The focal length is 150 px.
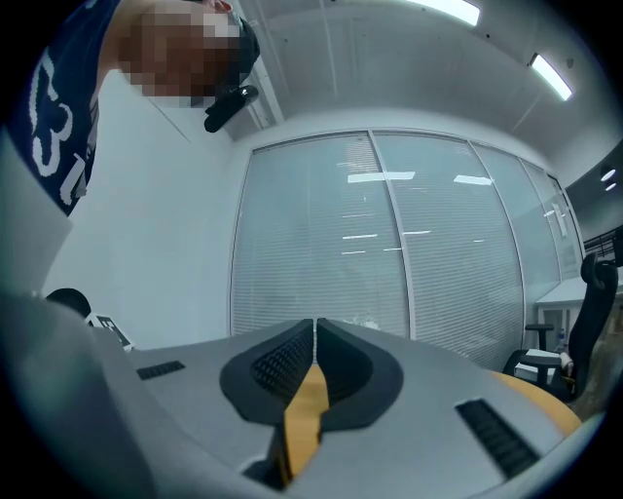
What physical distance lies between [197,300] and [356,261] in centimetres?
106.3

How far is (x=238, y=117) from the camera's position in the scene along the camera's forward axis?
4.275 ft

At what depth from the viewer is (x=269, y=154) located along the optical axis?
1134 millimetres

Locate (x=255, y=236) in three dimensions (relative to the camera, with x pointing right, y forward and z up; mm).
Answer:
(-392, 945, 73)

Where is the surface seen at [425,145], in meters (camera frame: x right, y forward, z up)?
(0.937, 0.912, 0.852)

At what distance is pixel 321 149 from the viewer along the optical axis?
105.3 centimetres

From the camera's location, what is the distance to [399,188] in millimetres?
859

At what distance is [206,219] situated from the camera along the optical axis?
0.985 m

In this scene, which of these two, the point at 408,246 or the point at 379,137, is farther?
the point at 379,137

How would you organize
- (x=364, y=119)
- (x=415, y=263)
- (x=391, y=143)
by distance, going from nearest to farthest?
(x=415, y=263) → (x=391, y=143) → (x=364, y=119)

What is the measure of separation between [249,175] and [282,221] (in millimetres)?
567

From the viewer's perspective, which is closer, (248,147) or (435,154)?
(435,154)

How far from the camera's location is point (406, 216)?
806 millimetres

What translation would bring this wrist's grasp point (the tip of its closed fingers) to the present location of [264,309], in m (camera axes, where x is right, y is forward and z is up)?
(-0.290, 0.709, -0.318)

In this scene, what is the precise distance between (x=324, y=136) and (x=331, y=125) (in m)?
0.168

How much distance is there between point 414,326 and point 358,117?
170.6cm

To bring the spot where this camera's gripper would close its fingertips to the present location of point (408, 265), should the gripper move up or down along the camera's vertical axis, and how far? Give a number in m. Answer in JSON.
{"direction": "down", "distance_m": 0.049}

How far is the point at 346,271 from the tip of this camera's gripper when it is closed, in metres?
0.724

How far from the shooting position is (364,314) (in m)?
0.731

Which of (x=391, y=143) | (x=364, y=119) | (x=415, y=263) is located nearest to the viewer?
(x=415, y=263)

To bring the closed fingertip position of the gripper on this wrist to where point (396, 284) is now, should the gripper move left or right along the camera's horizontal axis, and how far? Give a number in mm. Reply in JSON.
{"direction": "right", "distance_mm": 463}

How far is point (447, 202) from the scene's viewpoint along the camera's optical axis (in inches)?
30.53

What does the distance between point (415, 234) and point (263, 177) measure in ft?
3.754

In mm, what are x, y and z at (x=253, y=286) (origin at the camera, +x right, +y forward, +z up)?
(-376, 861, -241)

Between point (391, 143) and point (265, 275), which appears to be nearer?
point (265, 275)

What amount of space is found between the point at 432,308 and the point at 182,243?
1.562m

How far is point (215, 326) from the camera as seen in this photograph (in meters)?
0.797
